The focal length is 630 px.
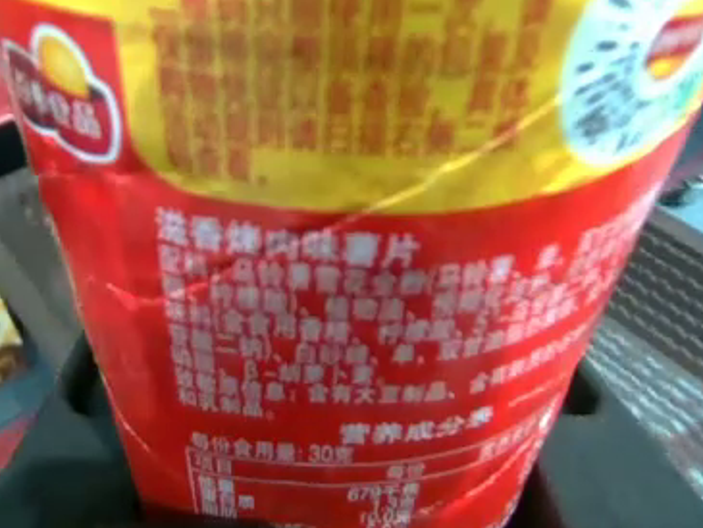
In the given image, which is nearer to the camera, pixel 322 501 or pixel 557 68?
pixel 557 68

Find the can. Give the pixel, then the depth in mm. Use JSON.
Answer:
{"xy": [349, 228], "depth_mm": 45}

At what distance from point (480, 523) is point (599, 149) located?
47 mm

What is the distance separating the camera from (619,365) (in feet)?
1.492

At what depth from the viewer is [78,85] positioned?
0.042 m

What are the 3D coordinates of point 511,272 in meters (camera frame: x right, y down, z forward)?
(0.012, 0.001, 0.051)

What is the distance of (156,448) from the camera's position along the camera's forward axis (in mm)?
64

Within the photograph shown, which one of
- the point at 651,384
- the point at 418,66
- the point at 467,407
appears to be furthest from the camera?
the point at 651,384

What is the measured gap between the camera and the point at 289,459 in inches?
2.39

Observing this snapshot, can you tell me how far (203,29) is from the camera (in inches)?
1.47

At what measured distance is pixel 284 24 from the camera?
3.7 cm

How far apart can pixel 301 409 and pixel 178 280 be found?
0.016 meters

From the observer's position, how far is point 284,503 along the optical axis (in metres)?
0.065

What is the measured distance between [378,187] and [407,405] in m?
0.022

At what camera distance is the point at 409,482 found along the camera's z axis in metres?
0.064

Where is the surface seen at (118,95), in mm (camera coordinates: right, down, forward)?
(-16, -12, 41)

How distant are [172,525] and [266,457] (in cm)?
1.6

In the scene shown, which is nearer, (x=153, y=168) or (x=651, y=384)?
(x=153, y=168)
